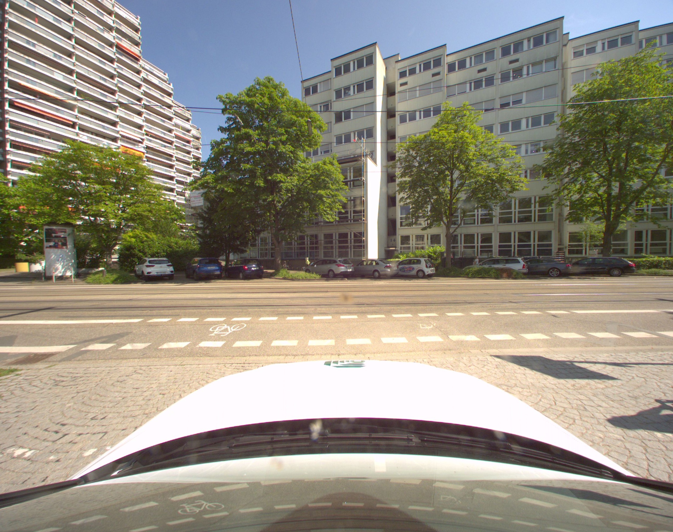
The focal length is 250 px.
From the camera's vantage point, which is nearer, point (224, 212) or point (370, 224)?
point (224, 212)

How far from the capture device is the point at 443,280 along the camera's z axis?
52.6 ft

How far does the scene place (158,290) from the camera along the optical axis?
12.2m

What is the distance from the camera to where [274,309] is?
768 centimetres

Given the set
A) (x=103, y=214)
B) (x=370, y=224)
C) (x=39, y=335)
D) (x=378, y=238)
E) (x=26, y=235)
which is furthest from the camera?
(x=26, y=235)

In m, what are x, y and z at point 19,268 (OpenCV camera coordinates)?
(-33.95, 0.45, 26.55)

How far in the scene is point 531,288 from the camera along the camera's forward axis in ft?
38.1

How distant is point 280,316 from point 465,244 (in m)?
33.9

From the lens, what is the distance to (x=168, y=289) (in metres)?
12.9

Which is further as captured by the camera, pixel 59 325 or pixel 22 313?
pixel 22 313

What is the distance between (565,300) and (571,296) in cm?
107

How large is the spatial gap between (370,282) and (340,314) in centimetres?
837

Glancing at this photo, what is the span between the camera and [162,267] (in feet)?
57.5

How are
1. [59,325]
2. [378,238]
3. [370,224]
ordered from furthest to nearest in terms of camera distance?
[378,238], [370,224], [59,325]

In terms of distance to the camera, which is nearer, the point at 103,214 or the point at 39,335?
the point at 39,335

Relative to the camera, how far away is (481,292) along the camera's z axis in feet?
33.7

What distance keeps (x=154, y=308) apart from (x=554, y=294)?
1418 cm

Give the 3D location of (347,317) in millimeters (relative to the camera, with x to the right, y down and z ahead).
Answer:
(171, 1371, 6636)

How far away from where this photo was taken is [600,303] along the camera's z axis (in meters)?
7.98

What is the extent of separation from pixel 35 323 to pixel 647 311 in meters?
15.9

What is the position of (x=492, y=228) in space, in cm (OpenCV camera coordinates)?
(1743, -405, 2897)

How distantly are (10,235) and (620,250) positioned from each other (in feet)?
238

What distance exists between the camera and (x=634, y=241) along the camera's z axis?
26788 mm
